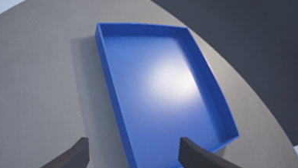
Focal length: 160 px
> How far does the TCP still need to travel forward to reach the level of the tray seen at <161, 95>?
145 mm
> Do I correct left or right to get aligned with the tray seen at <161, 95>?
right
